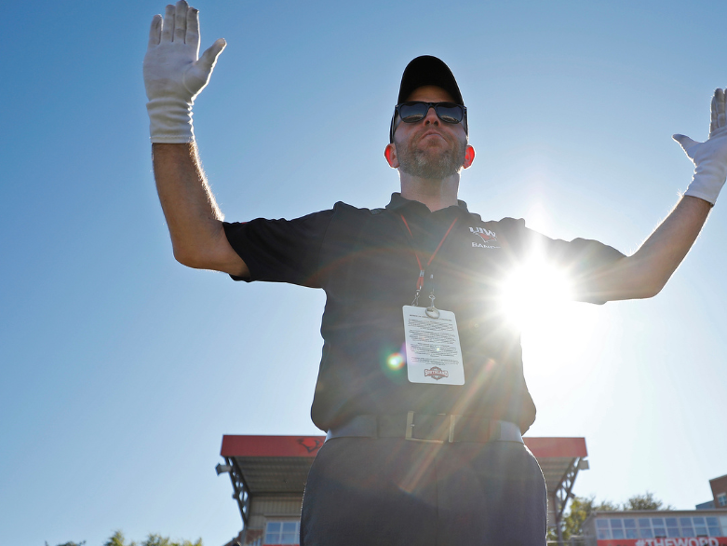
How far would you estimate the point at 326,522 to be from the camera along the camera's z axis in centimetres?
154

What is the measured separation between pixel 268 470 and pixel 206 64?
33520 millimetres

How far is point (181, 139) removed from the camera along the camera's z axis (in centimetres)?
195

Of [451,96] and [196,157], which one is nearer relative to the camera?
[196,157]

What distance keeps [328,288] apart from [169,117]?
2.28 ft

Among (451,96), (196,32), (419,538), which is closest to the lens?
(419,538)

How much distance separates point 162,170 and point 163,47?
1.51ft

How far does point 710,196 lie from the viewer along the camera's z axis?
2081mm

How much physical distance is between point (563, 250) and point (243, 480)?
115 ft

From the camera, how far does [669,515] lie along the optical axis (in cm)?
3997

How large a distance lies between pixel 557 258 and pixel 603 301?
0.24 metres

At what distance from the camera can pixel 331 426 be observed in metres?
1.71

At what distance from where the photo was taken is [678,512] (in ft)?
132

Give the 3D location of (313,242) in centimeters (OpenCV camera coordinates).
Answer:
(-15, -10, 200)

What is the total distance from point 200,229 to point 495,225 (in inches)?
40.4

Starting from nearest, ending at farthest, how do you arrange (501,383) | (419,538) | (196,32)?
(419,538), (501,383), (196,32)

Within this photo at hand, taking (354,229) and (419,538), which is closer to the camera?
(419,538)

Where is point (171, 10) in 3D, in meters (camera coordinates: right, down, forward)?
(-0.62, -0.87, 2.17)

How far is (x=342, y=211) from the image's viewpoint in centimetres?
209

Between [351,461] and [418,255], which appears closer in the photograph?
[351,461]

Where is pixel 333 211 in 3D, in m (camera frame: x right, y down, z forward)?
(-0.09, -0.20, 2.09)

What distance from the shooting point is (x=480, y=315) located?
1921 mm

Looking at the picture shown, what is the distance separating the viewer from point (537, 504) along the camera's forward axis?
166cm
